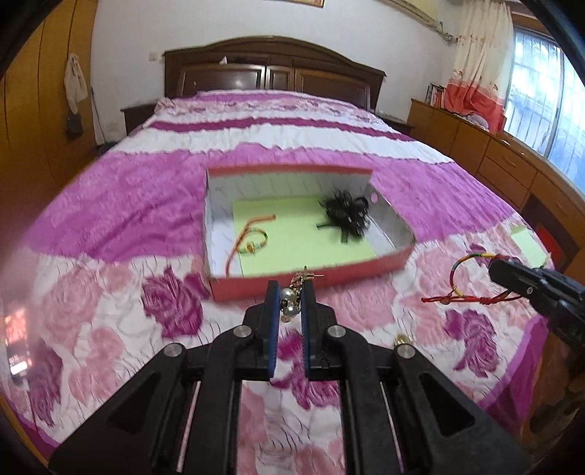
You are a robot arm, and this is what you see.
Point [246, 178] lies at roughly 313mm from the camera.
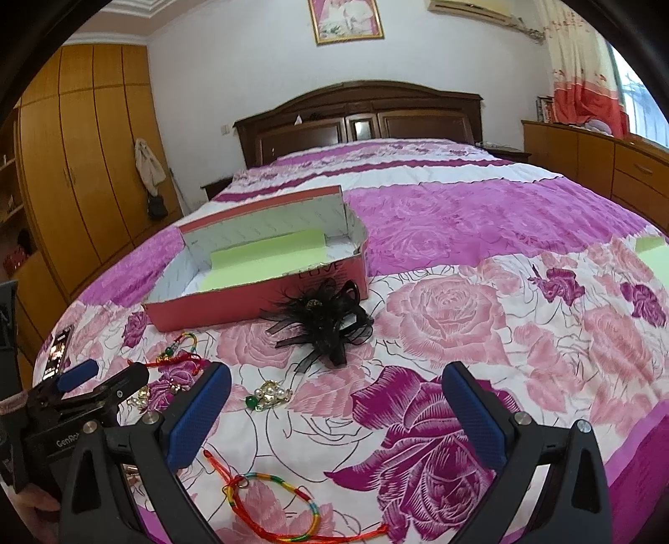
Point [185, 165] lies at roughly 1969mm from the camera.
